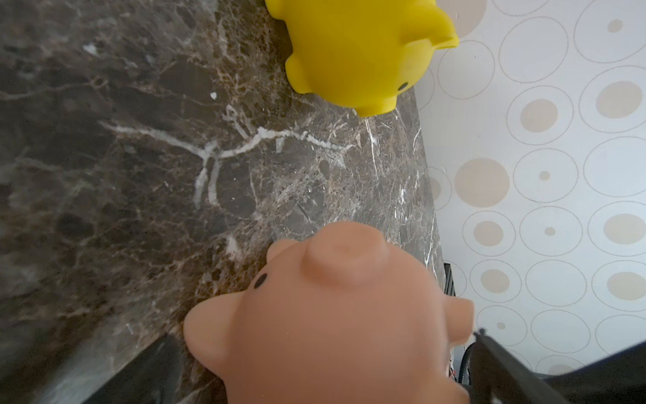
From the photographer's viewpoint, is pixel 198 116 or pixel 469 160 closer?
pixel 198 116

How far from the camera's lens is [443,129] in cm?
63.3

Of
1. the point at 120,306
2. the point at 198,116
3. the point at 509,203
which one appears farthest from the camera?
the point at 509,203

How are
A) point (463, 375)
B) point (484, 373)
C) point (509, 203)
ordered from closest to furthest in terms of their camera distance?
point (484, 373)
point (463, 375)
point (509, 203)

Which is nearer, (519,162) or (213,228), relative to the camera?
(213,228)

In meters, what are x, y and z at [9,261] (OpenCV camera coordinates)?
(-0.092, 0.016, 0.087)

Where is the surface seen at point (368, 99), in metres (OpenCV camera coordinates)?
(0.032, -0.067, 0.200)

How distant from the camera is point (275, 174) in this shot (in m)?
0.191

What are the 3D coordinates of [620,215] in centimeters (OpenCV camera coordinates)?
(55.1, 2.3, 54.4)

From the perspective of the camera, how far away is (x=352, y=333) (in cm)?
9.7

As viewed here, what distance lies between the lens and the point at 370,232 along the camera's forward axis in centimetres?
12.4

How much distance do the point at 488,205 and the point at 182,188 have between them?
0.663 m

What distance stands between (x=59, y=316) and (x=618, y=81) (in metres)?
0.737

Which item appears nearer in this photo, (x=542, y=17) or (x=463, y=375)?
(x=463, y=375)

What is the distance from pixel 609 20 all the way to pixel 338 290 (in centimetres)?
66.4

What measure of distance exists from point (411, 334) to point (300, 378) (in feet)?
0.128

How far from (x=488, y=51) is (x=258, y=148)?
1.870ft

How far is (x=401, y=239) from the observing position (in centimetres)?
41.2

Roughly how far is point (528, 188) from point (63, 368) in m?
0.714

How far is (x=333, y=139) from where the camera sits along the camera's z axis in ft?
0.875

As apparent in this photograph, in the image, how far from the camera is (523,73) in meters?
0.538

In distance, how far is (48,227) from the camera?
3.74 inches

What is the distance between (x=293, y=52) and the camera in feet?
0.699
